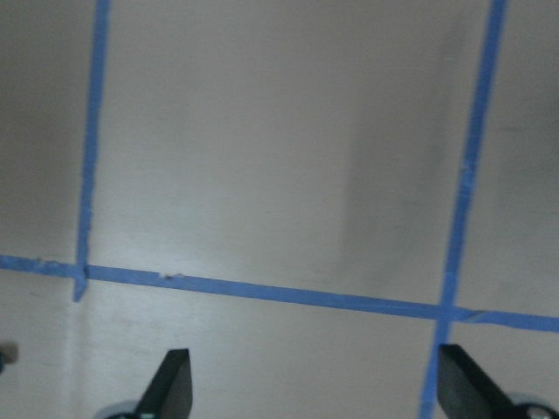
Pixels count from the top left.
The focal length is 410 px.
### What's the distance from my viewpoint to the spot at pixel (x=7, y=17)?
26.2cm

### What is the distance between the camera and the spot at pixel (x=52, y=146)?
27.0cm

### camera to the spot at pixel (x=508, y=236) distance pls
25.7cm

